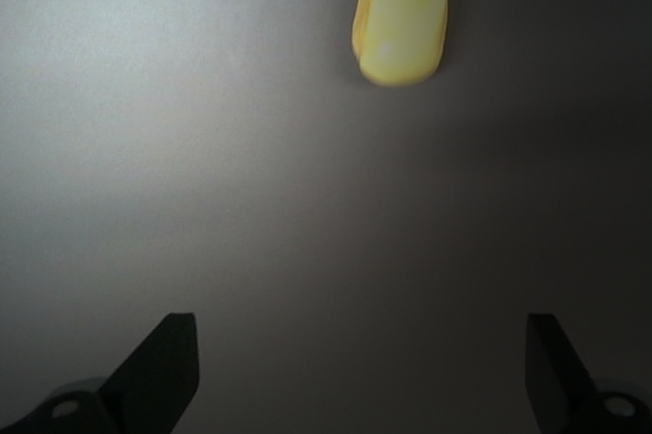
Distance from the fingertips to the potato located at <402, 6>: 212 mm.
